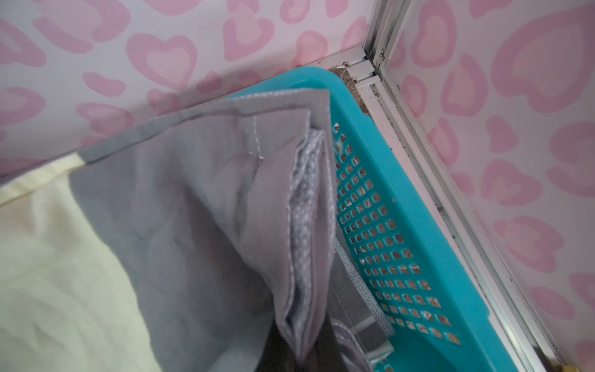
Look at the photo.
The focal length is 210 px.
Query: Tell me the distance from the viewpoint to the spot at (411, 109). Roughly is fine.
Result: Estimated at 0.33 metres.
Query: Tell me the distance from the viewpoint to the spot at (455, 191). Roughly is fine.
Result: Estimated at 0.29 metres.
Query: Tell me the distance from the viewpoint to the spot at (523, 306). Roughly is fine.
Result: Estimated at 0.25 metres.
